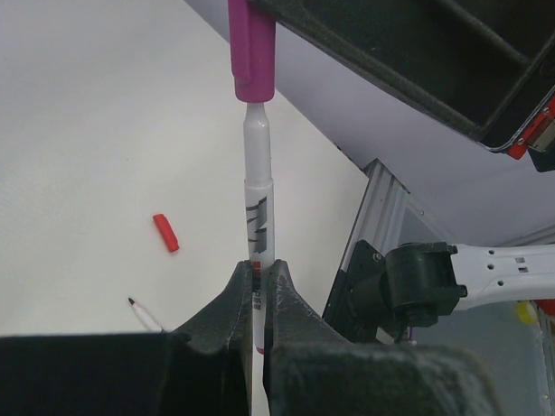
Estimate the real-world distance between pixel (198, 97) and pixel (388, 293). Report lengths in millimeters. roughly 358 millimeters
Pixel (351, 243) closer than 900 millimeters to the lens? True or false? True
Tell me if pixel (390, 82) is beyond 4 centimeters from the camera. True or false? True
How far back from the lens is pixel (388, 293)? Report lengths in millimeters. Maybe 423 millimeters.
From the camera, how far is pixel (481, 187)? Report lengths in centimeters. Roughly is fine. It's roughly 62 centimeters from the lens.
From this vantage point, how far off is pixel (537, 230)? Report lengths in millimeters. 636 millimeters.
